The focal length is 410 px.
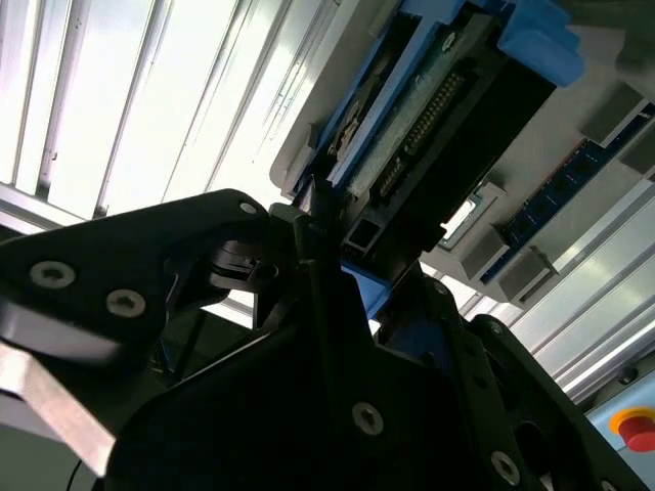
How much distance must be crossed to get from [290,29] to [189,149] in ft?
0.322

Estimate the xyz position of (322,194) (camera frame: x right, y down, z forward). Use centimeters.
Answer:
(-0.1, -1.7, 14.1)

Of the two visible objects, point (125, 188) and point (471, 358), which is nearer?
point (471, 358)

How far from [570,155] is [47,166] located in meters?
0.341

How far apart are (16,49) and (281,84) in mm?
156

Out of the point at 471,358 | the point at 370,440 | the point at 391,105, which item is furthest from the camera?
the point at 391,105

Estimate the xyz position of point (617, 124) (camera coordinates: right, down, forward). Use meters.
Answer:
(0.159, -0.065, 0.218)

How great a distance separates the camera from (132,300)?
0.227 feet

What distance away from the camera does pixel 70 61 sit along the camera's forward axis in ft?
0.779

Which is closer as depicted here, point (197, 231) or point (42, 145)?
point (197, 231)

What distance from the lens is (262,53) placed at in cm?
23.3

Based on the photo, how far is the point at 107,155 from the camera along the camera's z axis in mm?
268

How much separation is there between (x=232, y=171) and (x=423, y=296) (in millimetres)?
190

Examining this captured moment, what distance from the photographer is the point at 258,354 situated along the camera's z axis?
75 millimetres

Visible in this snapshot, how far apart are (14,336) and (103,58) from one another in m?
0.228

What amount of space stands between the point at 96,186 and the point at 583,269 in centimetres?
35.9

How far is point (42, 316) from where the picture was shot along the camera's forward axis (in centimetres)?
6.0

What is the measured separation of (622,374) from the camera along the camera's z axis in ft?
1.123

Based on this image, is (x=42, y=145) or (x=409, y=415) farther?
(x=42, y=145)

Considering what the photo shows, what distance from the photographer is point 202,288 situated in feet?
0.334

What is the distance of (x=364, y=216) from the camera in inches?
4.47

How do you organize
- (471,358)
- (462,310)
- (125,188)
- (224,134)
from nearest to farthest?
1. (471,358)
2. (224,134)
3. (125,188)
4. (462,310)

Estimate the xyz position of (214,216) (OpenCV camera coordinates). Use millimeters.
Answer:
(-27, -7, 99)
